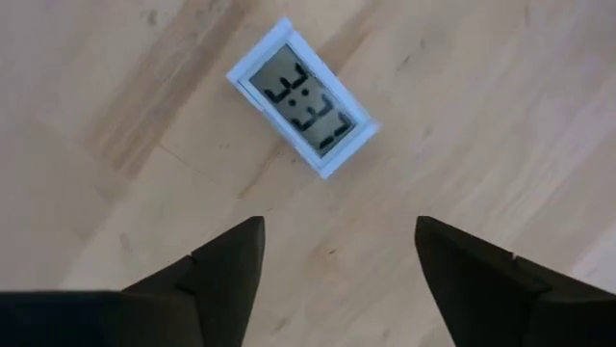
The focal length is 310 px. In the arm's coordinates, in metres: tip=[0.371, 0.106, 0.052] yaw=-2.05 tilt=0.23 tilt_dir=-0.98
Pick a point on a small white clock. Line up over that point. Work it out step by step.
Small white clock: pixel (281, 76)
Where the gripper would land: (318, 195)
Offset right in the picture ≈ -0.019 m
Offset up in the picture ≈ 0.056 m
Picture right, in the arm's axes = (cos(yaw), sin(yaw)) = (cos(-2.05), sin(-2.05)) = (-0.461, -0.887)
Picture up, in the arm's axes = (-sin(yaw), cos(yaw)) = (0.887, -0.461)
Move = offset right × picture right + offset up × picture up = -0.019 × (-0.461, -0.887) + 0.056 × (0.887, -0.461) = (0.058, -0.009) m
Goal = tip + move = (0.371, 0.106) + (0.058, -0.009) = (0.429, 0.097) m
Length of the move = √(0.058² + (-0.009)²) = 0.059 m
Lined up before the move (within 0.02 m)? 0.059 ≥ 0.02, so no
